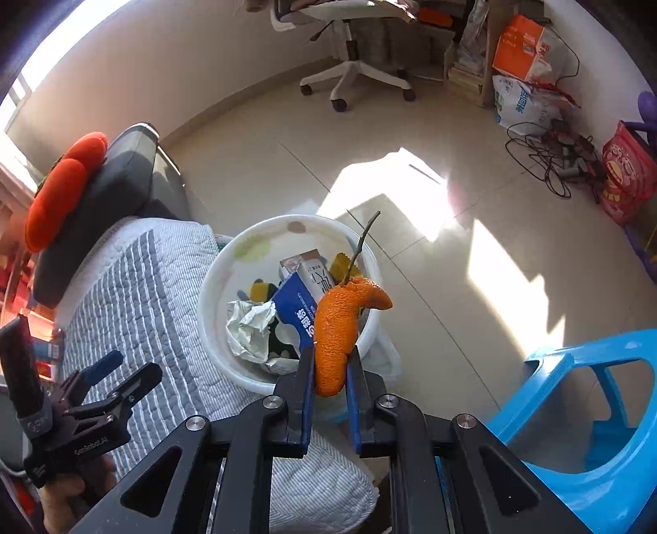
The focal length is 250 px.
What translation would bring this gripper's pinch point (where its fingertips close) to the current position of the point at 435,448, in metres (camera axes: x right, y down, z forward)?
(0.032, 0.014, -0.066)

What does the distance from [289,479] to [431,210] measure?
0.641 metres

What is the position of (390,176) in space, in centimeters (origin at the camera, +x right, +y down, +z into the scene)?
(17.5, -32.7, 66.9)

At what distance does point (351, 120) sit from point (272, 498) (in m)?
1.093

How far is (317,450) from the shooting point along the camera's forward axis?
0.778ft

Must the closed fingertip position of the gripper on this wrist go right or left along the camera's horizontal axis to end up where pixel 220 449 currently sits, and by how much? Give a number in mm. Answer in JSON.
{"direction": "left", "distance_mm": 35}

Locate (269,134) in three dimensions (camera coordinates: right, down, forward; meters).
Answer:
(-0.253, -0.638, 0.890)

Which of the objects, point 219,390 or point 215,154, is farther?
point 215,154

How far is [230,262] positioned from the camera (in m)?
0.271

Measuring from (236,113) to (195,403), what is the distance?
56.06 inches

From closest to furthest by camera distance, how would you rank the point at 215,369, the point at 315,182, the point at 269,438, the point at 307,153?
the point at 269,438, the point at 215,369, the point at 315,182, the point at 307,153

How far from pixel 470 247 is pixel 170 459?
637 millimetres

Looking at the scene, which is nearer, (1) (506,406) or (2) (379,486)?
(1) (506,406)

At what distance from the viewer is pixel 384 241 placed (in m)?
0.587

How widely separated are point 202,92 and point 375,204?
49.98 inches

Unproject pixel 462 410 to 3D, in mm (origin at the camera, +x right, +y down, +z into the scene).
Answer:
(262, 240, 408)

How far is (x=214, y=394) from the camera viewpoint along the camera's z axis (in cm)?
23.9

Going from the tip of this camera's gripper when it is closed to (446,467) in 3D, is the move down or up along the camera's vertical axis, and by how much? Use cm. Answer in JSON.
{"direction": "down", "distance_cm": 1.9}

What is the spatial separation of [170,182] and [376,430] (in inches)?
35.40

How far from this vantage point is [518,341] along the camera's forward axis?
431 mm

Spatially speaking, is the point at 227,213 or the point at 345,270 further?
the point at 227,213

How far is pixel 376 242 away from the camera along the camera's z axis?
1.934 ft

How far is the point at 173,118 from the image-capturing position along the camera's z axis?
0.998 m

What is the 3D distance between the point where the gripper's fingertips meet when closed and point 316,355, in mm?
22

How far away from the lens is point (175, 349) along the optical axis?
0.889ft

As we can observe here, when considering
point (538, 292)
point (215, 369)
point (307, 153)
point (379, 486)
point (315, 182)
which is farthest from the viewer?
point (307, 153)

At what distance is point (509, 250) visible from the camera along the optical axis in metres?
0.512
